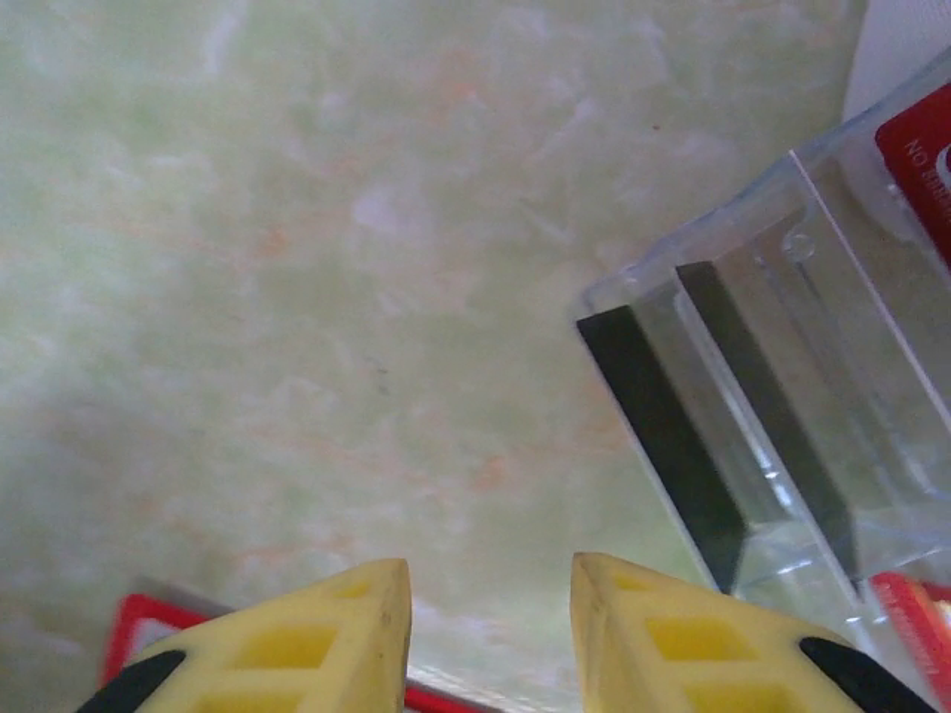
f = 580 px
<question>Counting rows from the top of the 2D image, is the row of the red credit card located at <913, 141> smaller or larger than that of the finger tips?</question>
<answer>smaller</answer>
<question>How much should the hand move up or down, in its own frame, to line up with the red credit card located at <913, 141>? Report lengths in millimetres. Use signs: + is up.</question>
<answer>63</answer>
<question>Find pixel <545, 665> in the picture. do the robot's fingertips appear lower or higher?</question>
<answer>higher</answer>
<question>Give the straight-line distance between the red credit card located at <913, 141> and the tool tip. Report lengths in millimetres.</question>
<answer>126</answer>
